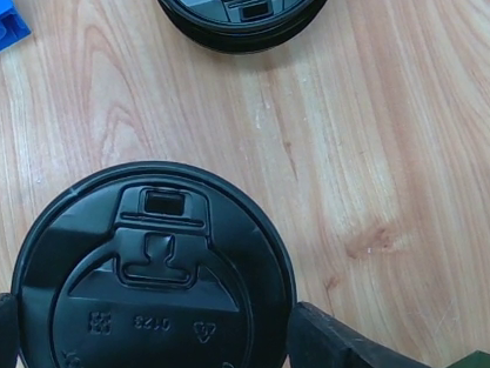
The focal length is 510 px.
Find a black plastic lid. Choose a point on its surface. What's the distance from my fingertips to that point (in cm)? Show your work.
Where the fingertips would meet: at (152, 307), depth ≈ 14.9 cm
Black plastic lid: at (154, 281), depth ≈ 13.9 cm
Ahead = object depth − fingertip depth = 13.9 − 14.9 = -1.0 cm
Right of the fingertips ≈ 0.1 cm
Down from the fingertips ≈ -0.8 cm
Straight-line distance = √(ahead² + right² + down²) = √((-1.0)² + 0.1² + (-0.8)²) = 1.3 cm
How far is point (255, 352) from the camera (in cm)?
14.2
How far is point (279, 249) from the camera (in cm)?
14.3
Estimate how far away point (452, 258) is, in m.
0.267
